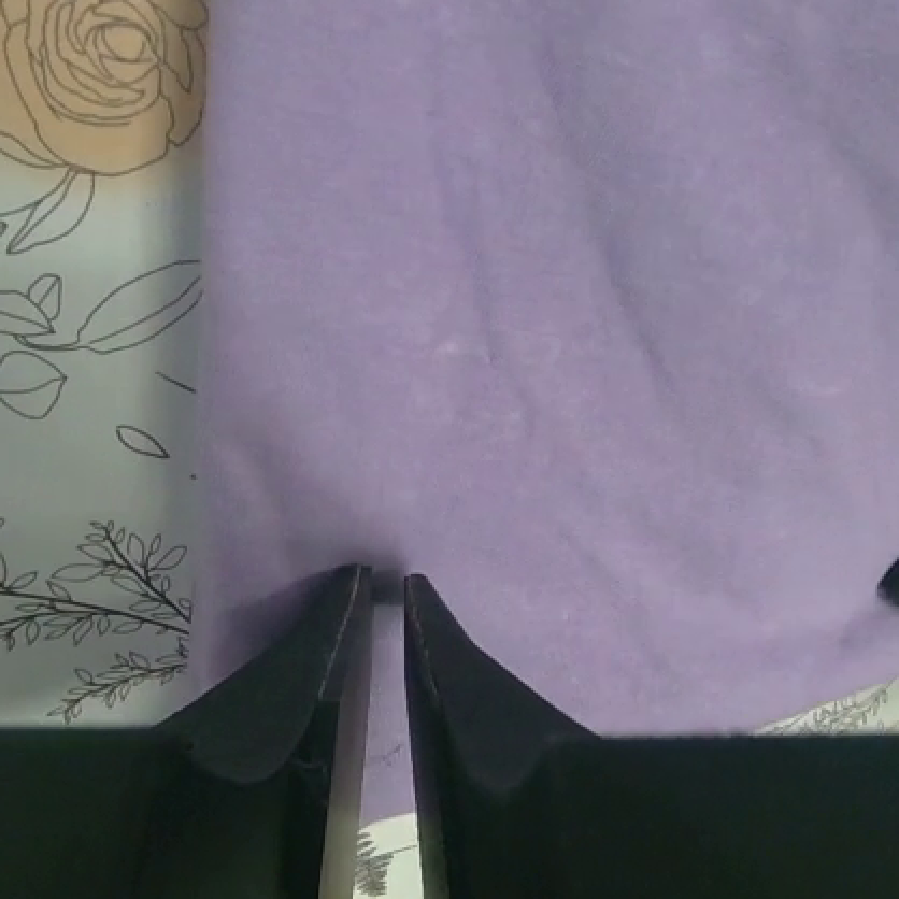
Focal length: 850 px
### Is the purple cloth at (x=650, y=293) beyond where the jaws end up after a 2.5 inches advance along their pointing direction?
No.

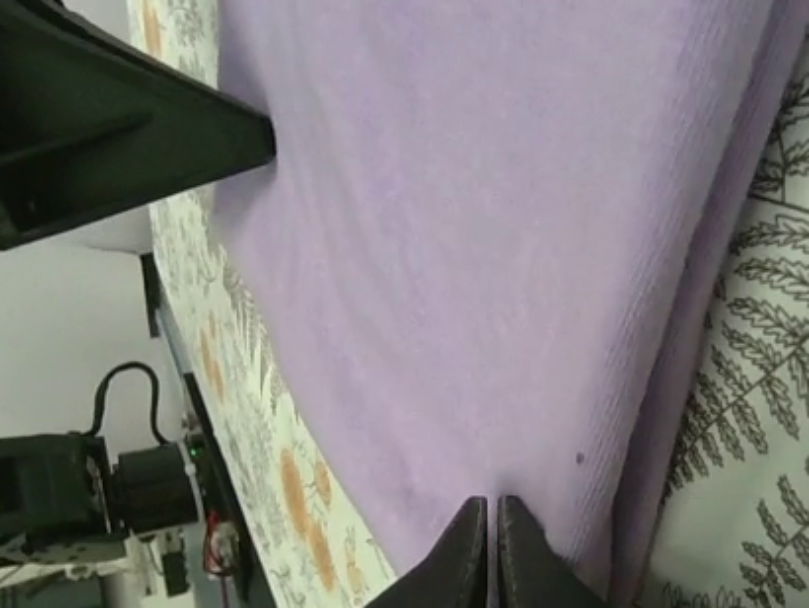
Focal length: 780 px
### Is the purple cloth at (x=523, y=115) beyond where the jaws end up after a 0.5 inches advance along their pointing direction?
Yes.

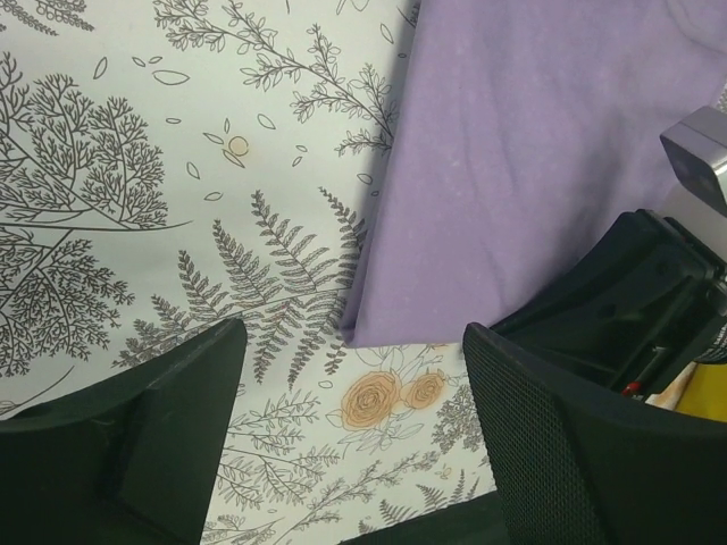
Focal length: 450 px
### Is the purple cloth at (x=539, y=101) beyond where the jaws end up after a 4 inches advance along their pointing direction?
Yes.

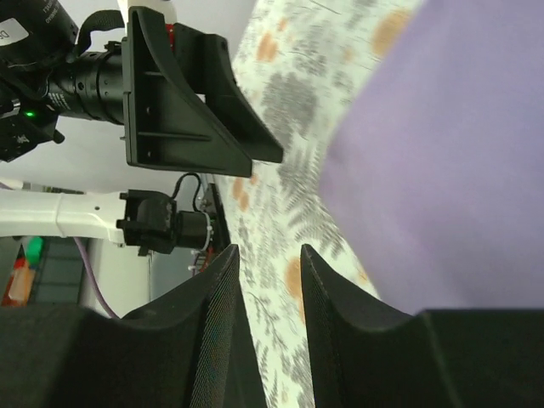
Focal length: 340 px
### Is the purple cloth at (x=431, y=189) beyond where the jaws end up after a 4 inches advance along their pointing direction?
No.

